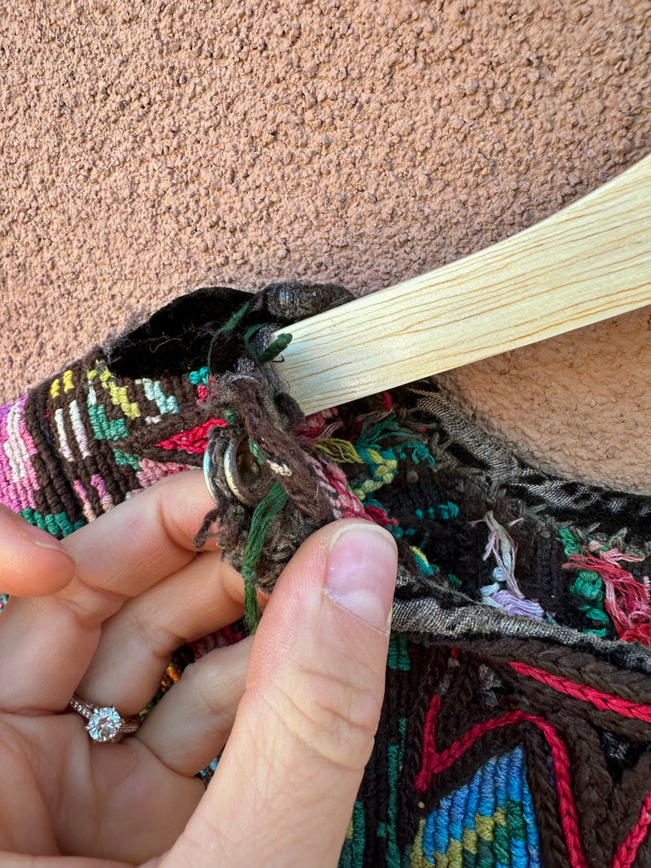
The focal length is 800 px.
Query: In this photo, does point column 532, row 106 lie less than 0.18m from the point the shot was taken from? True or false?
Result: True.
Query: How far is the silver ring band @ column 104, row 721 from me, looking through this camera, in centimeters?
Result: 13.5cm.
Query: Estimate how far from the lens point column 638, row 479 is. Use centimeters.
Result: 13.7cm.
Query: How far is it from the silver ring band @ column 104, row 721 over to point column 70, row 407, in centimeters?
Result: 5.3cm.
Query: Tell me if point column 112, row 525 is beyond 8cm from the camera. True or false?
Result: True.
